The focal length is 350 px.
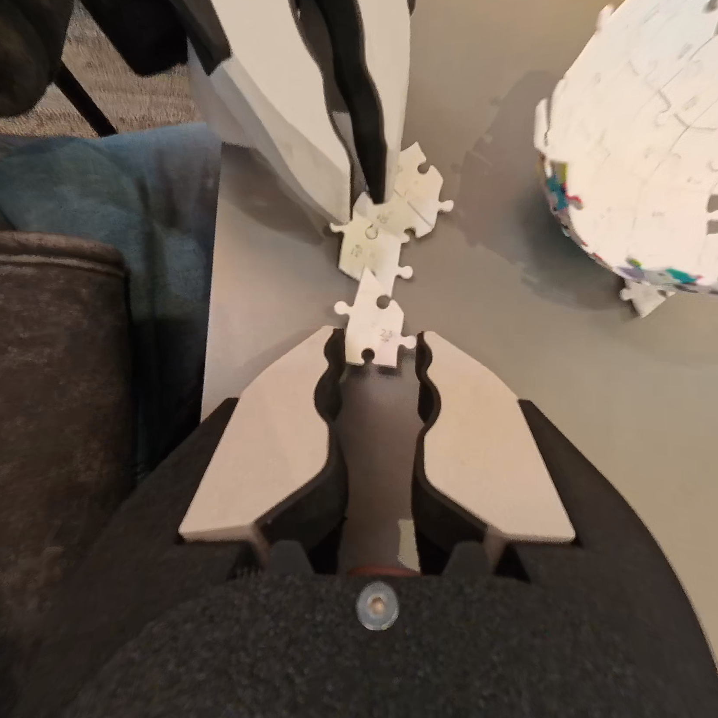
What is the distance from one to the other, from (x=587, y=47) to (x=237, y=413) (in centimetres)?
18.8

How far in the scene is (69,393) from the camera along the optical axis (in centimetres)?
19.1

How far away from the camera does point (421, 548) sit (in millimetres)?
136

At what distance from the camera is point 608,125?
0.15 metres

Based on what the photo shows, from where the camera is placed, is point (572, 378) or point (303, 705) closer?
point (303, 705)

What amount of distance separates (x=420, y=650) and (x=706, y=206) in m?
0.23

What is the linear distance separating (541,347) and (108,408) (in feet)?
0.75

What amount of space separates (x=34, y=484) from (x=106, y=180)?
0.633ft

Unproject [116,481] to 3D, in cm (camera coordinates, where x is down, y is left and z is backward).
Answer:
(6.8, 13.4, -20.4)

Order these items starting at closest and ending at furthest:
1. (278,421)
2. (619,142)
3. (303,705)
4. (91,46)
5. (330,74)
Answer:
(303,705) < (278,421) < (330,74) < (619,142) < (91,46)

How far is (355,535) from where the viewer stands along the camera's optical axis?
0.14 metres

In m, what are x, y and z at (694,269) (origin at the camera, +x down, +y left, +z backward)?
(-0.039, -0.145, -0.142)

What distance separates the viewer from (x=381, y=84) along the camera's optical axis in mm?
115

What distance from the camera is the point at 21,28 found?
0.17 meters

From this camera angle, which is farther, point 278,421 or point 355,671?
point 278,421

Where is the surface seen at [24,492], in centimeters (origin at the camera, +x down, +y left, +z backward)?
(6.3, 15.7, -17.5)

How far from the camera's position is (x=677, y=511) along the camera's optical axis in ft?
0.47

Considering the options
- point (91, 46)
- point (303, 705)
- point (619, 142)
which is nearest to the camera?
point (303, 705)

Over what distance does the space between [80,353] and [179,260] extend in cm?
9.6

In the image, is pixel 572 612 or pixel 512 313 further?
pixel 512 313

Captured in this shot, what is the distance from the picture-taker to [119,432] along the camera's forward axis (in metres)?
0.21

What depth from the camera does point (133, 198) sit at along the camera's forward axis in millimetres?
251
